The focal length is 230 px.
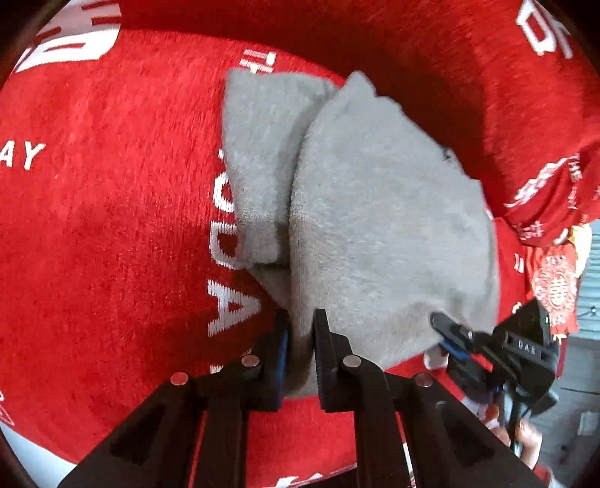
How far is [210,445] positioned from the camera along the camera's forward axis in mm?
45

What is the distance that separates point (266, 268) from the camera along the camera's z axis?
0.524 ft

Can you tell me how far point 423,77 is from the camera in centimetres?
19.1

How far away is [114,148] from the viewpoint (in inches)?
4.91

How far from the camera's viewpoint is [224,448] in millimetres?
45

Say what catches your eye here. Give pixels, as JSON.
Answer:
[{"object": "grey garment", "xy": [375, 210]}, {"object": "red blanket", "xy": [105, 210]}]
